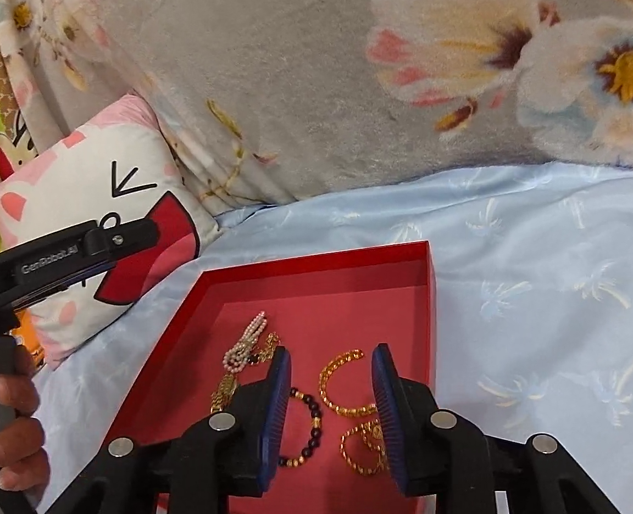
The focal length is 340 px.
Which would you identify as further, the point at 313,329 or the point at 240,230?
the point at 240,230

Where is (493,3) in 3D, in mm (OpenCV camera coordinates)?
(149, -224, 203)

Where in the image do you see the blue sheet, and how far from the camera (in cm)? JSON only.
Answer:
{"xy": [604, 316], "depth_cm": 18.5}

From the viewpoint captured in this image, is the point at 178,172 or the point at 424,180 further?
the point at 178,172

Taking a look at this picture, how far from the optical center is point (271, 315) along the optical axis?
0.340 meters

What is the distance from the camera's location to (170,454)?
0.066m

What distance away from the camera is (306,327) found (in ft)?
1.017

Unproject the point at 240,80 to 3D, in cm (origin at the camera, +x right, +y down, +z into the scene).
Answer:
(-9.3, -21.5, 36.9)

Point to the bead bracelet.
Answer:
[310, 426]

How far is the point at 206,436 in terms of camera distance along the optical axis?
0.070 metres

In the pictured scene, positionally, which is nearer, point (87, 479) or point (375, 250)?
point (87, 479)

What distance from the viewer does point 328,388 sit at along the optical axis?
0.814 ft

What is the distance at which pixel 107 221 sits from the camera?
417mm

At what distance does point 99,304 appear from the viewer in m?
0.417

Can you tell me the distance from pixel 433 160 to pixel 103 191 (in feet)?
1.467

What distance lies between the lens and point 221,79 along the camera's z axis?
37.6cm

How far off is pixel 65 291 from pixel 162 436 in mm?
286

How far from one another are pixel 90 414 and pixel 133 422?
0.132 m

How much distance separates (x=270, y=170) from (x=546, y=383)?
418 millimetres
